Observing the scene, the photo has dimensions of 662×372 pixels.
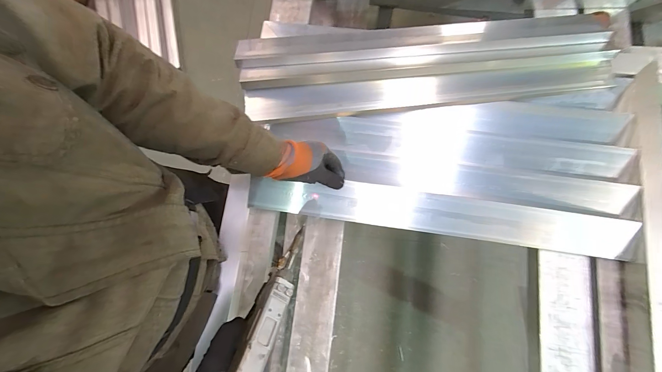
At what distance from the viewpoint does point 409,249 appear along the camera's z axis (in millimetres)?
1315

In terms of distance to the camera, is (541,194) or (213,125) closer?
(213,125)

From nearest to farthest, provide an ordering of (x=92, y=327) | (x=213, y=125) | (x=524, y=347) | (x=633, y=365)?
(x=92, y=327) < (x=213, y=125) < (x=633, y=365) < (x=524, y=347)

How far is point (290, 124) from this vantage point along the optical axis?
613 mm

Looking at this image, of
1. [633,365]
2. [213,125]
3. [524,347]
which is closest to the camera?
[213,125]

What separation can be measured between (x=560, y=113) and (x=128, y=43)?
769 millimetres

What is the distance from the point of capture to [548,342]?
22.13 inches

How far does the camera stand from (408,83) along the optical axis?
1.983 ft

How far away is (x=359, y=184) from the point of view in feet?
1.82

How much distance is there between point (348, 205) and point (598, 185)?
1.646 feet

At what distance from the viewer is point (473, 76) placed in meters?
0.60

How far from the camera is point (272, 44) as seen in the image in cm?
61.8

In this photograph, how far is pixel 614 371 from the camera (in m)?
0.54

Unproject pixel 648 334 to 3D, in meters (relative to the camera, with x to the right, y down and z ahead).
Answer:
(0.580, 0.272, 0.534)

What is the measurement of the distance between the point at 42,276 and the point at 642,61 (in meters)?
1.01

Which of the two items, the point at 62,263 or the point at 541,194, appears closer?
the point at 62,263

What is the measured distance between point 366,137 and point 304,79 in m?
0.17

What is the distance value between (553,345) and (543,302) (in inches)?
3.04

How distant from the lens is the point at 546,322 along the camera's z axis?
1.876ft

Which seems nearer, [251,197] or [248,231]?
[251,197]

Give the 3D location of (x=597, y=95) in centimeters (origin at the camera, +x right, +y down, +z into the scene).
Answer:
(56.5, -19.3, 62.1)

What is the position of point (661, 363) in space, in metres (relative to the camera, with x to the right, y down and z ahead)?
(0.587, 0.315, 0.520)

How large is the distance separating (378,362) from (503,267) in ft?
2.18
